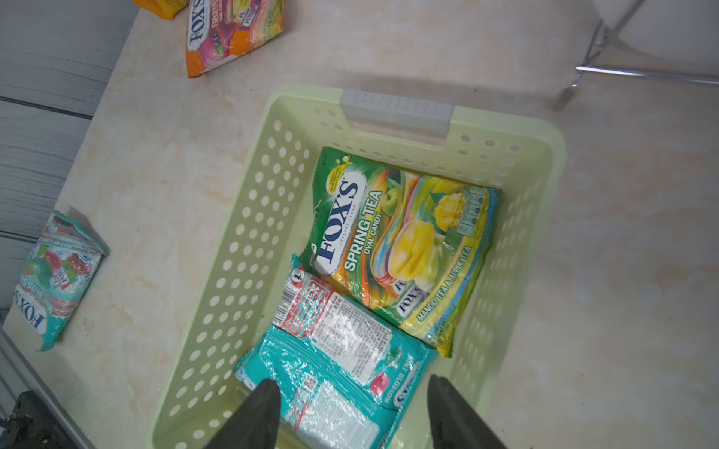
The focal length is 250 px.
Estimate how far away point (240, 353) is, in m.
0.268
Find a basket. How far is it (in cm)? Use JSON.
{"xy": [505, 152], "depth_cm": 16.3}
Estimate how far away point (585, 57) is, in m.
0.214
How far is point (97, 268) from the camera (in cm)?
36.9
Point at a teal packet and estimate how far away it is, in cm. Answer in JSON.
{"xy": [345, 365], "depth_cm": 21.1}
